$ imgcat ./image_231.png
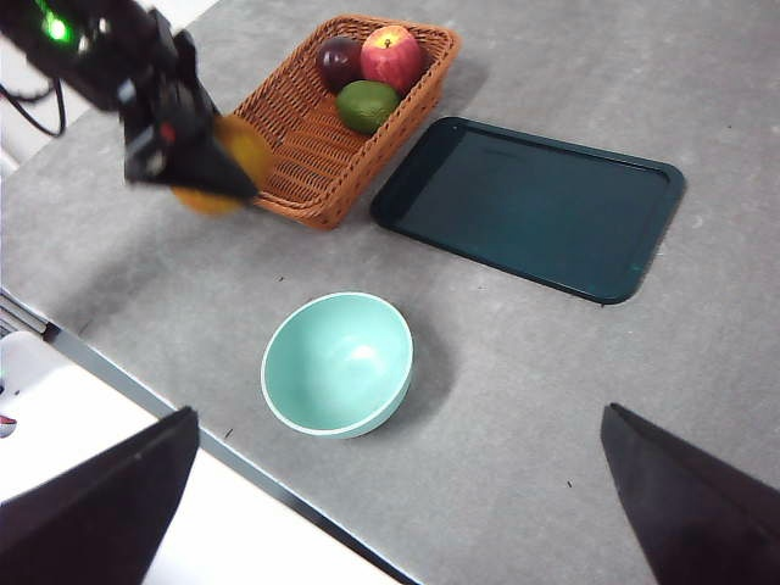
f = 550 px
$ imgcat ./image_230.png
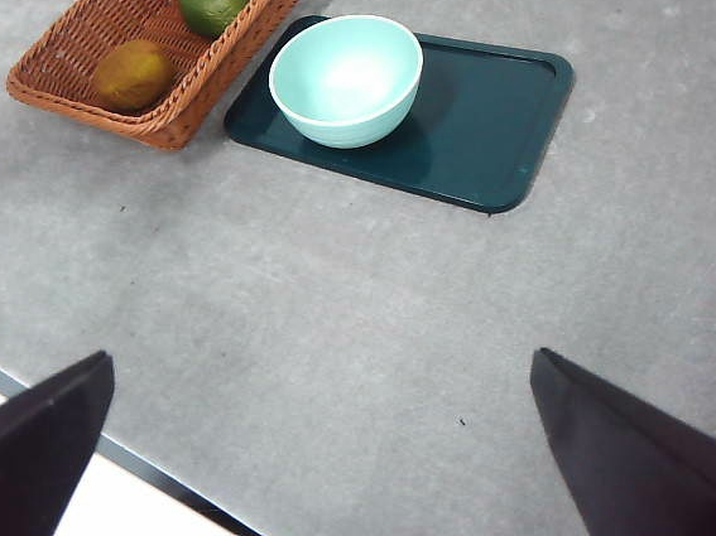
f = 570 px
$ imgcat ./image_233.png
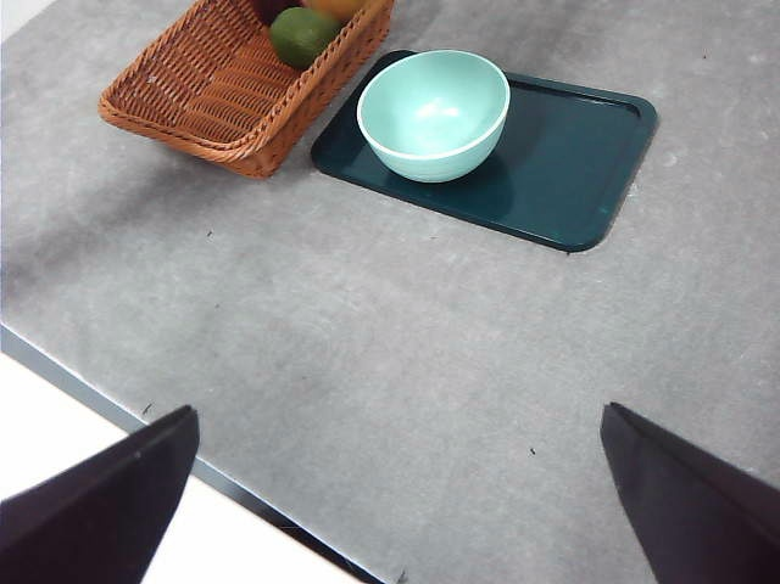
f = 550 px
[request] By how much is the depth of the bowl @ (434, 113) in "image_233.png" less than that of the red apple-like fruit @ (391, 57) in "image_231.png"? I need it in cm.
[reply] 10.6 cm
